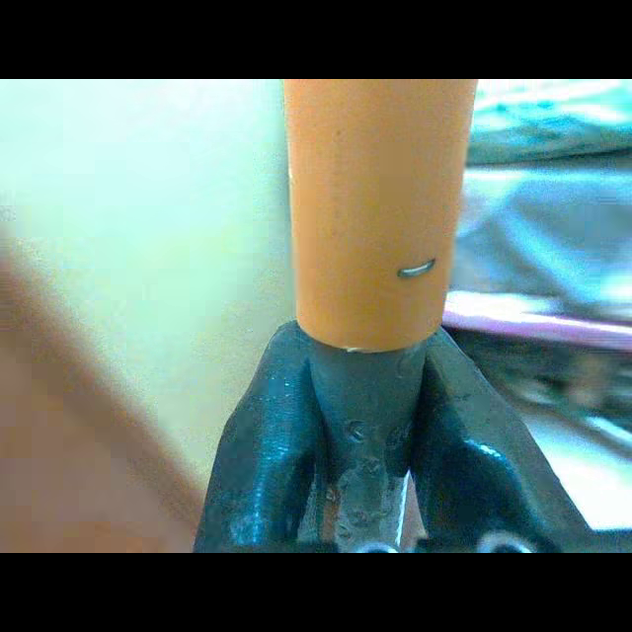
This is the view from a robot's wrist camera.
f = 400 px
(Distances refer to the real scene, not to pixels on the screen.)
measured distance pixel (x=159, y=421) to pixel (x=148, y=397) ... 5 cm
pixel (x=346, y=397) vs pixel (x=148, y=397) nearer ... Pixel (x=346, y=397)
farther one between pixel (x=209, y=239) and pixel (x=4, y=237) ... Pixel (x=209, y=239)
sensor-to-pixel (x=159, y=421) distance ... 57 cm
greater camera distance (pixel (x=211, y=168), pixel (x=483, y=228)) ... Pixel (x=483, y=228)
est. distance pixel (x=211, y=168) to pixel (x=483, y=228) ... 42 cm
